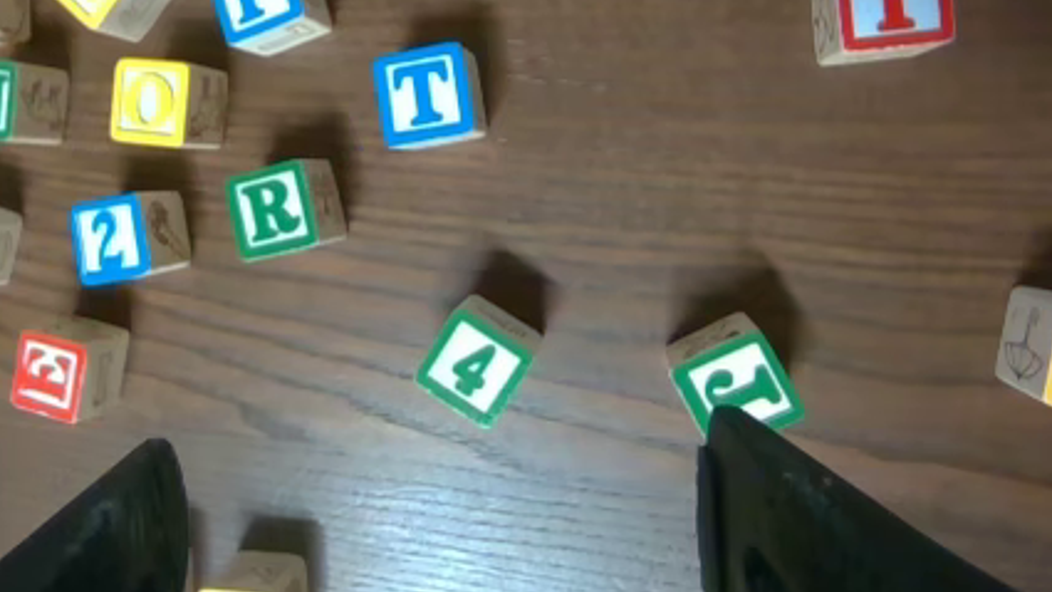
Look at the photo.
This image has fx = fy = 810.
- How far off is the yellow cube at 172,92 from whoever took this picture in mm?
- I'd estimate 283 mm.
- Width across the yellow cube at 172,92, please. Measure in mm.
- roughly 40 mm
